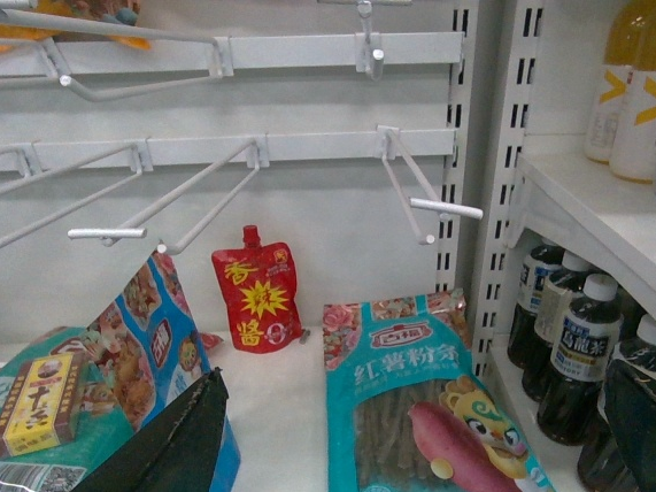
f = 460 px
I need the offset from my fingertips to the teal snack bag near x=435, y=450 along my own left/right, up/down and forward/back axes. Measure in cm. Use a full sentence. For the jaws to reach the teal snack bag near x=435, y=450, they need to travel 5 centimeters to the right, 27 centimeters down and 21 centimeters forward.
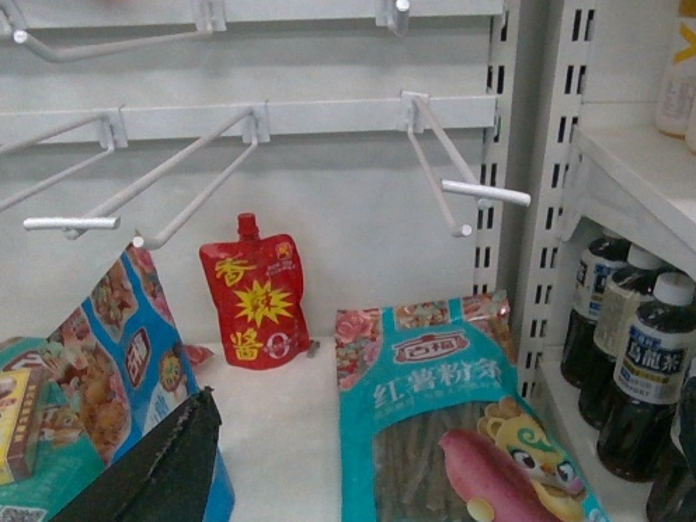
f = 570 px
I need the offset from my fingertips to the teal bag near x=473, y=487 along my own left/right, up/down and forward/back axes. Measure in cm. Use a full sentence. For the jaws to reach the teal bag near x=473, y=487, they need to travel 5 centimeters to the right, 27 centimeters down and 21 centimeters forward.
